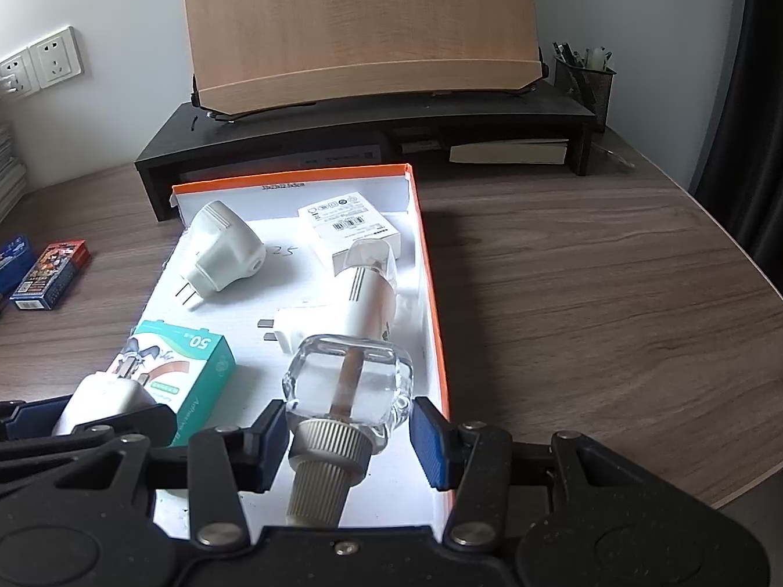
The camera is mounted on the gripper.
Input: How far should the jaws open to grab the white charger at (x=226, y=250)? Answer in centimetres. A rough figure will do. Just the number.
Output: 6
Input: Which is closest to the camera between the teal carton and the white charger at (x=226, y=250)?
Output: teal carton
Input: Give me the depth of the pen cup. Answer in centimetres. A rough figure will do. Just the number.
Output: 49
